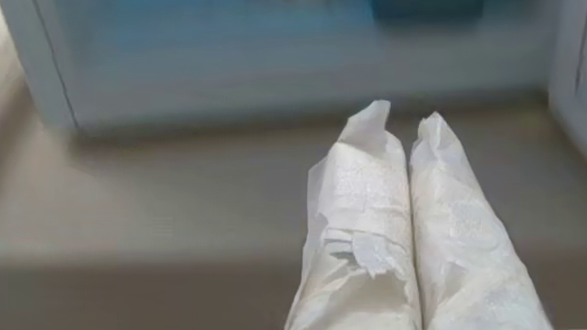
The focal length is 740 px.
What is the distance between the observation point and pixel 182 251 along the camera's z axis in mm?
446

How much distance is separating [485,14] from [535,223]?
0.528ft

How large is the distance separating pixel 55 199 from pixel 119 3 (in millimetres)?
165

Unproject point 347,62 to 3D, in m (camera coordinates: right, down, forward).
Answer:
(0.037, -0.069, 0.504)

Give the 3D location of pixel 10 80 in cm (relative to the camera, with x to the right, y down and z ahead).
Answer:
(-20.8, -6.1, 56.5)

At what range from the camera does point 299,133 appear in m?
0.521

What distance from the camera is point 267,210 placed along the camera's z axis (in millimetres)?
465

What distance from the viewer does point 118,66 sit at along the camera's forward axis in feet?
1.679

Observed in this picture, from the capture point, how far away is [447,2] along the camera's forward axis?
49.7 cm

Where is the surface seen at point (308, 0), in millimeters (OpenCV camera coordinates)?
(12, -122, 561)

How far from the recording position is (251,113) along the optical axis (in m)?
0.528

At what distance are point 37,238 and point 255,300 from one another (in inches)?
5.51

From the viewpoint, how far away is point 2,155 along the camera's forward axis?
0.529m

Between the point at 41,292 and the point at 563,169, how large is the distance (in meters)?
0.341

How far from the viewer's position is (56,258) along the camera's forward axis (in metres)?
0.453

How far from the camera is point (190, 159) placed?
1.673 ft
